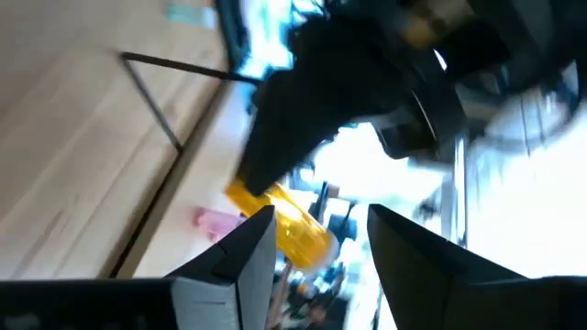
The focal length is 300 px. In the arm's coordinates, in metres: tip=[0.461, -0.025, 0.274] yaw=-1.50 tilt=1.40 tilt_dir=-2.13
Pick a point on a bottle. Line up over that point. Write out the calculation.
Bottle: pixel (300, 241)
Spot straight below the gripper: left of the picture
Error right in the picture ~ 0.006 m
Error up in the picture ~ -0.052 m
Picture right, in the arm's axes = (cos(yaw), sin(yaw)) = (cos(-1.50), sin(-1.50)) = (0.071, -0.997)
Picture up, in the arm's axes = (-sin(yaw), cos(yaw)) = (0.997, 0.071)
Move = error right * picture right + error up * picture up = 0.006 * (0.071, -0.997) + (-0.052) * (0.997, 0.071) = (-0.051, -0.010) m
New position = tip + move = (0.461, -0.025) + (-0.051, -0.010) = (0.410, -0.035) m
Distance to move = sqrt((-0.051)**2 + (-0.010)**2) = 0.052 m
Lined up to begin with (within 0.02 m)? 0.052 >= 0.02, so no
